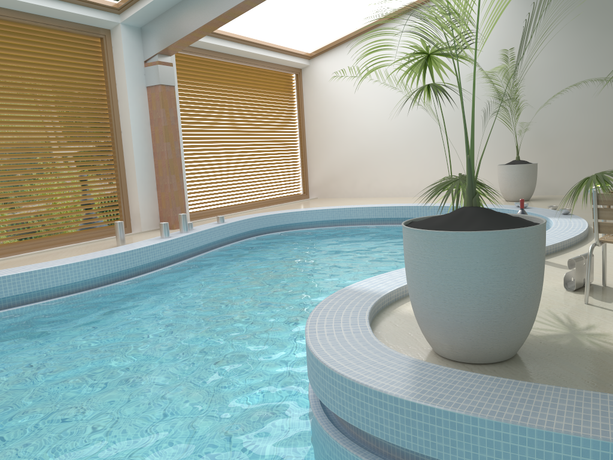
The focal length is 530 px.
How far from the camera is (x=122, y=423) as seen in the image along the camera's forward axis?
8.69ft

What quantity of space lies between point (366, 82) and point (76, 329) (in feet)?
29.1

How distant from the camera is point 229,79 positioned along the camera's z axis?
34.2 feet

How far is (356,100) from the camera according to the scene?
1169cm

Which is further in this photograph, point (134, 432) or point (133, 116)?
point (133, 116)

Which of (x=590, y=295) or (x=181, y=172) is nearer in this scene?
(x=590, y=295)

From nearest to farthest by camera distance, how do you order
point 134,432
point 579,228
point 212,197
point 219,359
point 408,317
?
1. point 134,432
2. point 408,317
3. point 219,359
4. point 579,228
5. point 212,197

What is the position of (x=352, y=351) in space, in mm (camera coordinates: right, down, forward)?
(215, 573, 2496)

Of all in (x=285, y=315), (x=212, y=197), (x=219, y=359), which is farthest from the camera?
(x=212, y=197)

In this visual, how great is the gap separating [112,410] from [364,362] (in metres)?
1.40

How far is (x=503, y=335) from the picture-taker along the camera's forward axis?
2350 mm

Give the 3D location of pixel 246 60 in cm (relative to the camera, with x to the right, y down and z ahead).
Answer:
(-118, -336, 1053)

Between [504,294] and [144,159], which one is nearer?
[504,294]

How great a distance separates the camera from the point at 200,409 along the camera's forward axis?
108 inches

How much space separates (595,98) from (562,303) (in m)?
7.53

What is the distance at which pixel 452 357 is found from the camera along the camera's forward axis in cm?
249

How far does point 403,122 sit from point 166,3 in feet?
18.3

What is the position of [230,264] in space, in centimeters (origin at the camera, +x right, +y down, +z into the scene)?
(-93, 42, 654)

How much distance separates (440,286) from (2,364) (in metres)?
2.98

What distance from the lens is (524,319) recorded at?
7.75 ft

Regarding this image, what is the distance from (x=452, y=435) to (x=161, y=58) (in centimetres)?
741

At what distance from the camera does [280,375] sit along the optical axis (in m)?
3.10

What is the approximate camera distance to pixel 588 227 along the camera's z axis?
19.9ft
